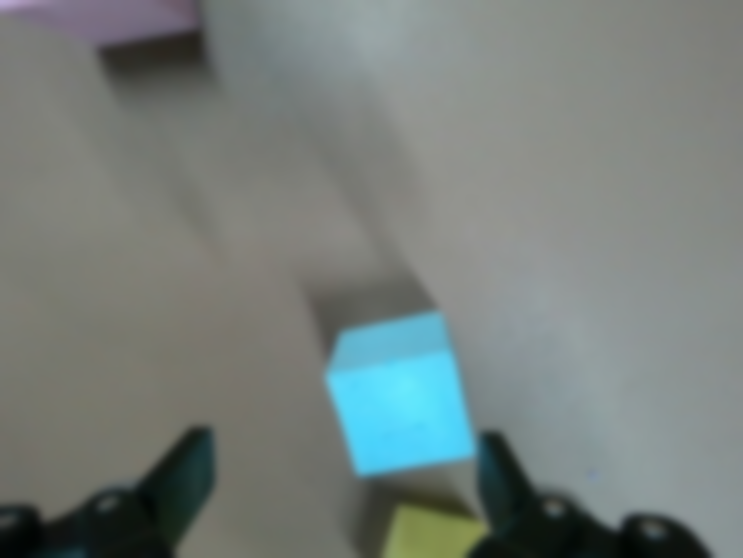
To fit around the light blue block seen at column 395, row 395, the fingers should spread 6 cm.
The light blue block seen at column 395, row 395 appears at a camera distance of 22 cm.
